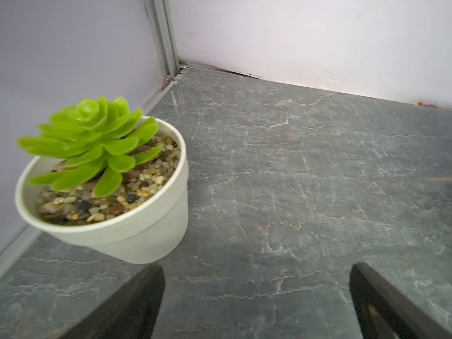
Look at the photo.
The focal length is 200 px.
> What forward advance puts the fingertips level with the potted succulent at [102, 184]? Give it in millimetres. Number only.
32
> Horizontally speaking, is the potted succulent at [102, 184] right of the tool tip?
Nope.
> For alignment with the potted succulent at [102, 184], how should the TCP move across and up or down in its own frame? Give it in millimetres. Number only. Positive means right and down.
[-85, -27]
